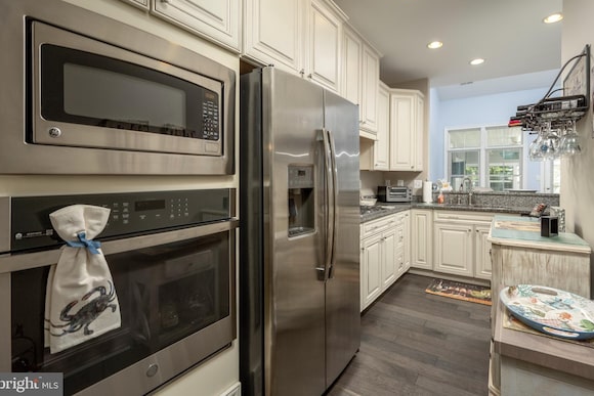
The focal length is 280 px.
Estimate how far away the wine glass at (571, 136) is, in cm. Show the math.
Edge pixels: (571, 123), (571, 154)
True span ~ 17.6 cm
Apparent span = 154 - 123 = 31 px
Distance from the camera = focal length * true span / apparent span = 280 * 17.6 / 31 = 159.0 cm
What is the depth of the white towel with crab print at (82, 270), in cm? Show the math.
Edge pixels: (80, 204), (80, 344)
True span ~ 36.1 cm
Apparent span = 344 - 204 = 140 px
Distance from the camera = focal length * true span / apparent span = 280 * 36.1 / 140 = 72.2 cm
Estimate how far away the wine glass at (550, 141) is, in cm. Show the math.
Edge pixels: (550, 123), (548, 158)
True span ~ 20.6 cm
Apparent span = sqrt((550 - 548)**2 + (158 - 123)**2) = 35 px
Distance from the camera = focal length * true span / apparent span = 280 * 20.6 / 35 = 164.8 cm
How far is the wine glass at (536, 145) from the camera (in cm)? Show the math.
Edge pixels: (538, 132), (538, 160)
True span ~ 17.0 cm
Apparent span = 160 - 132 = 28 px
Distance from the camera = focal length * true span / apparent span = 280 * 17.0 / 28 = 170.0 cm
